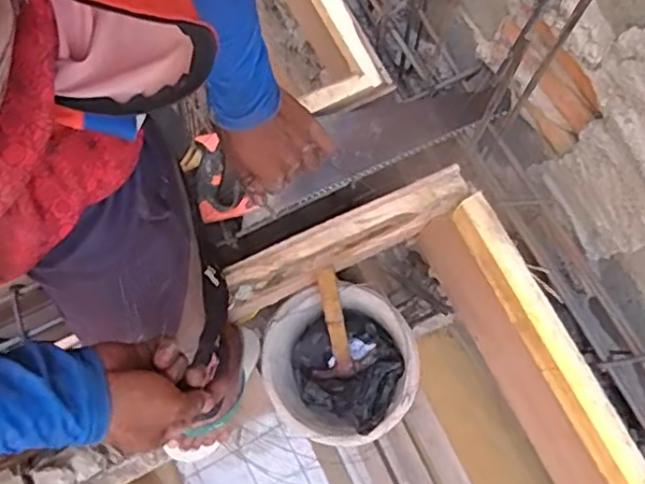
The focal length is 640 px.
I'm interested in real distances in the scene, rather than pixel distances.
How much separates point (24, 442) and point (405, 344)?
731mm

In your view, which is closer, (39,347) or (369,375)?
(39,347)

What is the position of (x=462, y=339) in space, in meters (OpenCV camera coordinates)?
(0.288, 0.198, 1.351)

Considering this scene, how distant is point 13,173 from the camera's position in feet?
1.228

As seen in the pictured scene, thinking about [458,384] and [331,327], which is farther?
[458,384]

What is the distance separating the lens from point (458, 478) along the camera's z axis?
1.202m

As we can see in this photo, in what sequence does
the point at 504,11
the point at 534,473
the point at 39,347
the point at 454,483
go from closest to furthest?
the point at 39,347, the point at 504,11, the point at 454,483, the point at 534,473

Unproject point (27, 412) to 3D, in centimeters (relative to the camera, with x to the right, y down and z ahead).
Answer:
(-19.5, 11.2, 42.8)

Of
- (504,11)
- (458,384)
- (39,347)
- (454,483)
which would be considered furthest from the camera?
(458,384)

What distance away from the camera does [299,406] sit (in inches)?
43.30

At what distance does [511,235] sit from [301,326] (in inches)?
16.92

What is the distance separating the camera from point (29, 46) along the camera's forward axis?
343 millimetres

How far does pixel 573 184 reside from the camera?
817mm

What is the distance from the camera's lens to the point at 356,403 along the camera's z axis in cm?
106.2

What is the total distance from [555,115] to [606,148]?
0.352 feet

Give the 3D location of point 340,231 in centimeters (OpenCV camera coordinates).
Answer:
(2.2, -1.4, 82.1)

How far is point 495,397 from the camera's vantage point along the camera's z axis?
1.464 m

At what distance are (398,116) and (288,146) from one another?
10.20 inches

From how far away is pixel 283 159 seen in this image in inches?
25.38

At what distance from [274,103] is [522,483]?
48.41 inches

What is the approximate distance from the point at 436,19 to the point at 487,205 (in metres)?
0.310

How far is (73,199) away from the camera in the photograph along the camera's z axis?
475 mm
